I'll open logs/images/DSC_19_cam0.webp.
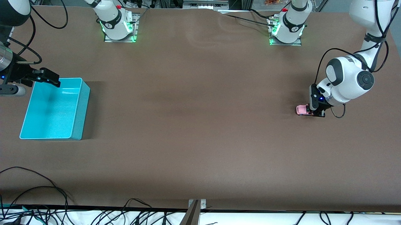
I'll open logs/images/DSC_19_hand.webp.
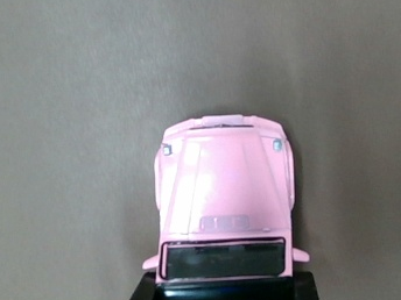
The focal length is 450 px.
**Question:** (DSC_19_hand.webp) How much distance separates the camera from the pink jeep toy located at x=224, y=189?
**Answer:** 6.1 in

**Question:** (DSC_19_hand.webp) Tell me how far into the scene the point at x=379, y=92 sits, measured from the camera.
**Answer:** 6.9 in

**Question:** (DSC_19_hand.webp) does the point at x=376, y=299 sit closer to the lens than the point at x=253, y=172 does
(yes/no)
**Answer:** no

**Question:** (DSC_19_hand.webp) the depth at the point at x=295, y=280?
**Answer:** 5.8 in

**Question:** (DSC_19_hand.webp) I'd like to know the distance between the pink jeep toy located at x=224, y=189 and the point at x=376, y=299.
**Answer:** 3.3 in

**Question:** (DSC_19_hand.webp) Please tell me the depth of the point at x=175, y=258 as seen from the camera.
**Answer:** 5.9 in

